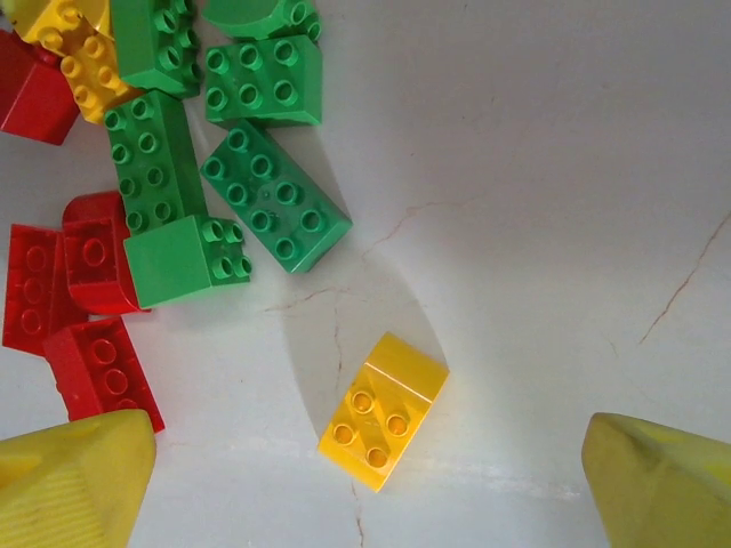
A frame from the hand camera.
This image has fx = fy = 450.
<question>Once the picture is rotated 180 degrees, which would have the larger top-origin y pixel value, the large yellow lego at (394, 388) or the long green brick at (153, 156)?
(A) the long green brick
(B) the large yellow lego</question>
<answer>(A)</answer>
<question>Is the small yellow studded plastic brick at (89, 69) closer to the right or left edge of the photo?
(A) left
(B) right</question>
<answer>(A)</answer>
<question>In a Ken Burns effect going from the small yellow studded plastic brick at (89, 69) to the large yellow lego at (394, 388), does the view drift left or right?
(A) right
(B) left</question>
<answer>(A)</answer>
<question>Of the left or right border of the picture, which does the long green brick at (153, 156) sit away from?
(A) left
(B) right</question>
<answer>(B)</answer>
